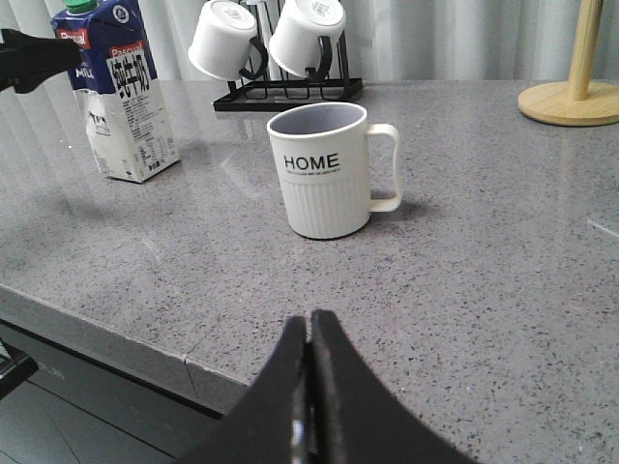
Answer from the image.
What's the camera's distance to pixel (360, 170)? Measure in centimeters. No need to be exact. 36
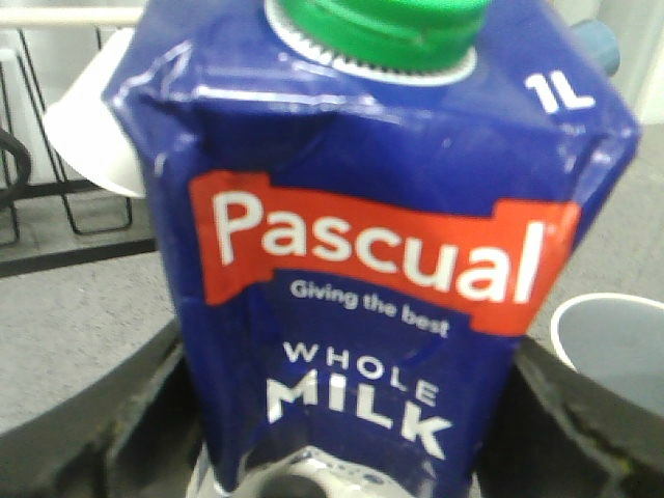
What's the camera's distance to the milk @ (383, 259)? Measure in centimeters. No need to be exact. 8
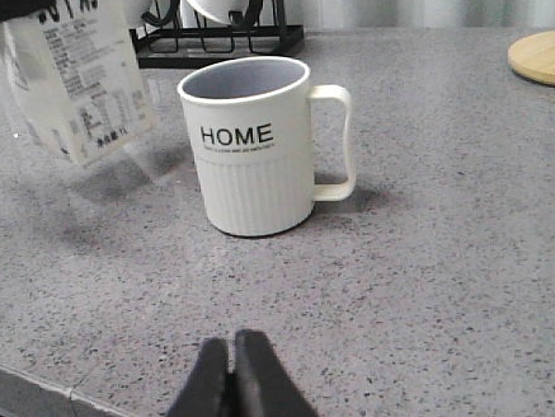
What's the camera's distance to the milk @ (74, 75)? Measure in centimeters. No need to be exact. 41
